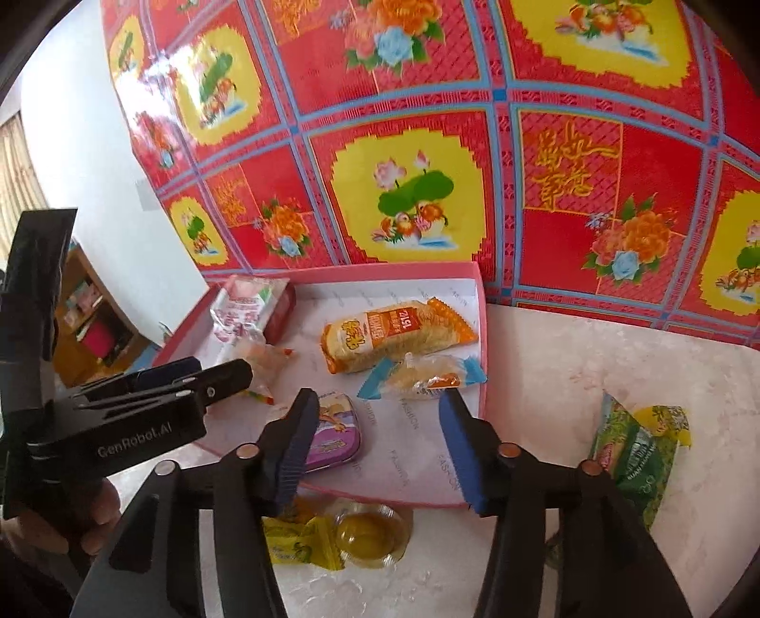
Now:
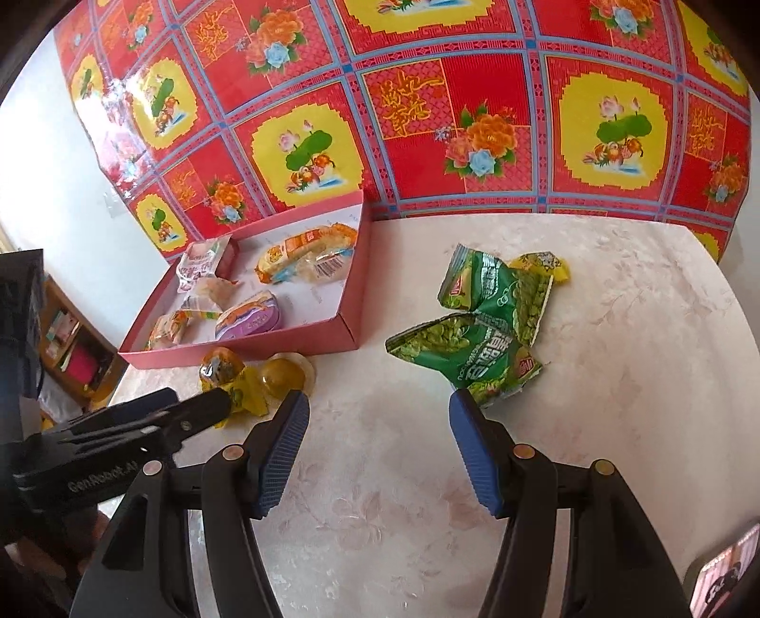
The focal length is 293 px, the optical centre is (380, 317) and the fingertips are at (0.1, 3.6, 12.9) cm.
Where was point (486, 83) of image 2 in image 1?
[661, 173]
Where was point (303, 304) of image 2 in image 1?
[390, 422]
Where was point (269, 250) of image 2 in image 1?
[344, 325]
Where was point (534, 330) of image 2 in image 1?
[655, 513]
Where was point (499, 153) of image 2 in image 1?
[647, 259]
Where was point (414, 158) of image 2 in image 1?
[554, 241]
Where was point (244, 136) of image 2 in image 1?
[323, 152]
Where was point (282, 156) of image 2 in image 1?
[375, 192]
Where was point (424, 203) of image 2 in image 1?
[545, 294]
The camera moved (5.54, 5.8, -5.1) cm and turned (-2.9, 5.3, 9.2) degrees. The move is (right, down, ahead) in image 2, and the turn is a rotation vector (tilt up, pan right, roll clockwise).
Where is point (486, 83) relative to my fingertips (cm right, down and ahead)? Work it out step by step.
In image 1: (661, 173)
Lens distortion: too large to triangulate
Depth ≈ 14.5 cm
Right of the camera ≈ 7.4 cm
Down from the camera ≈ -16.4 cm
Offset = (right, down, depth) - fingertips = (7.4, -16.4, 14.5) - (0.1, 3.6, 12.9) = (7.3, -20.0, 1.6) cm
Between the fingers? no
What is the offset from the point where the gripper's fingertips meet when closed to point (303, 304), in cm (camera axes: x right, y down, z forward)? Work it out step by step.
In image 1: (390, 422)
Lens distortion: small
Corrected for the turn = (390, 422) rotated by (2.9, -5.3, -9.2) degrees = (378, 405)
Parallax in y = 405 - 304 = 101 px
Pixels from centre = 405 - 317 = 88 px
Depth = (focal length × move down - pixels from centre × move ahead) / parallax = (293 × 5.8 - 88 × (-5.1)) / 101 = (1699.4 - (-448.8)) / 101 = 2148.2 / 101 = 21.3 cm
Right of the camera ≈ -5.8 cm
Down from the camera ≈ -1.0 cm
Offset = (right, down, depth) - fingertips = (-5.8, -1.0, 21.3) - (0.1, 3.6, 12.9) = (-5.9, -4.6, 8.4) cm
Between the fingers? no
